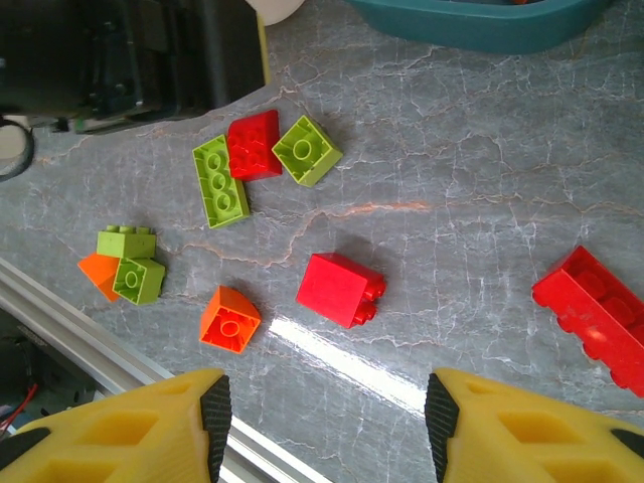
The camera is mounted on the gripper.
Robot self-check: advance 1.5 in in gripper direction; still short of the long red brick at x=594, y=314? Answer: yes
How far past the fingertips, in the pointing direction, is the orange brick at x=229, y=319? Answer: 6 in
Please say whether the long red brick at x=594, y=314 lies to the right of the robot's hand. Answer: yes
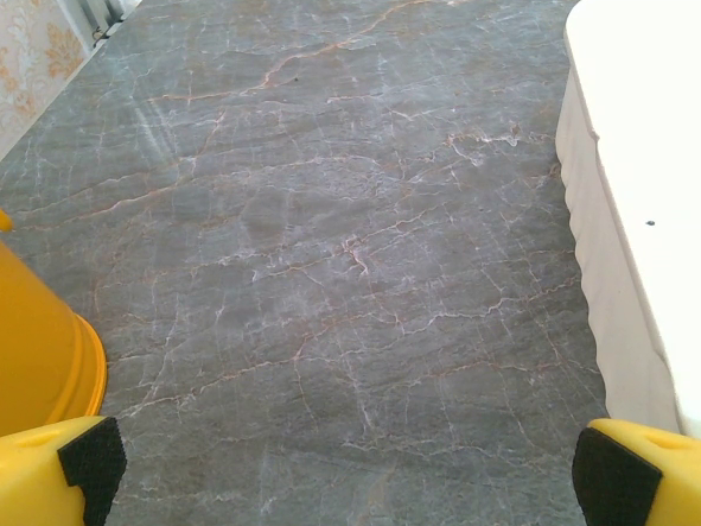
Robot self-check: advance 1 in in gripper direction; still short of the yellow cup at x=17, y=338? Answer: yes
How far past the fingertips, in the pointing direction, is the white tub at x=645, y=220? Answer: 2 in
Please say whether the white tub at x=645, y=220 lies to the right of the robot's hand. Answer: yes
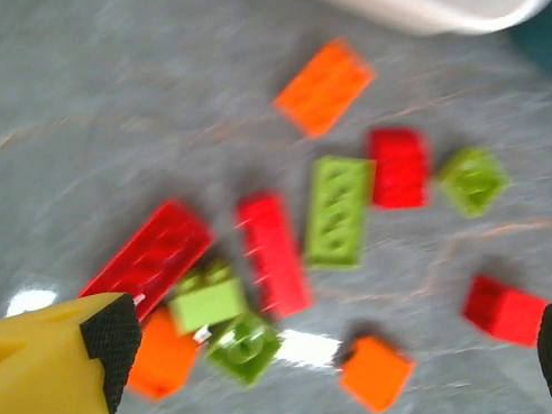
Robot self-check: advance 2 in in gripper direction; still short of the long red brick at x=149, y=258? Answer: yes
Please say whether the long red brick at x=149, y=258 lies to the right of the robot's hand. Answer: no
